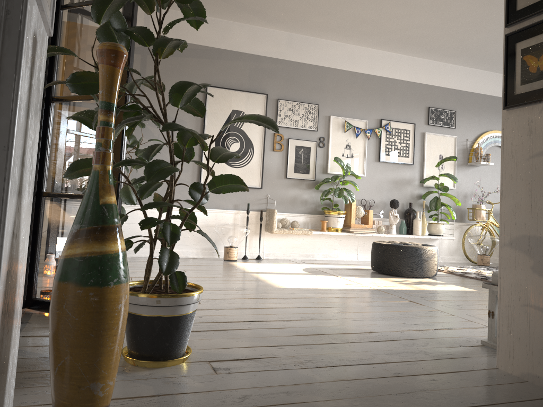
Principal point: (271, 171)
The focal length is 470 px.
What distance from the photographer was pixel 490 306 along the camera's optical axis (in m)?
2.49

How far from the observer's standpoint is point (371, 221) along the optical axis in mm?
6247

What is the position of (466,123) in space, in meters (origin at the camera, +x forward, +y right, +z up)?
(7.21, 3.00, 0.74)

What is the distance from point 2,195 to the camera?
44.0 inches

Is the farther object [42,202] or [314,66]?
[314,66]

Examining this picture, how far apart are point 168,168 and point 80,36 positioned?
1306 mm

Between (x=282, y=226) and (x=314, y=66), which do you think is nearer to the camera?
(x=282, y=226)

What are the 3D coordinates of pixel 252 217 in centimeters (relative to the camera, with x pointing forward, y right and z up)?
(595, -24, -59)

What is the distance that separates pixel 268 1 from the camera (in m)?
5.35

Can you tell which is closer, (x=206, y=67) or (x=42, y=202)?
(x=42, y=202)

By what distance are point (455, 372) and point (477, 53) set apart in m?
5.67

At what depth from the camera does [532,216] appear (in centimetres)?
201

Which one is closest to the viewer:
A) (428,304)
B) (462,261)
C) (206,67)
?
(428,304)

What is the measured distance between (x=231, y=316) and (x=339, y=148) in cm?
398

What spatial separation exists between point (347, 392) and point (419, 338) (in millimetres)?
977

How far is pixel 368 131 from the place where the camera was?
655 centimetres

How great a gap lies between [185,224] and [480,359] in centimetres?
154

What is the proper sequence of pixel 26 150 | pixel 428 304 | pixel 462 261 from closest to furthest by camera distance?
pixel 26 150, pixel 428 304, pixel 462 261

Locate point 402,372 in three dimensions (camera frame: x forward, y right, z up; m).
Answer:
(1.98, 0.55, -0.85)

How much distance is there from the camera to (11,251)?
1209 mm

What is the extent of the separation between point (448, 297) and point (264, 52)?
375 centimetres

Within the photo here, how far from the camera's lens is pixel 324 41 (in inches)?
254

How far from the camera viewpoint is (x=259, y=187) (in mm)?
5971
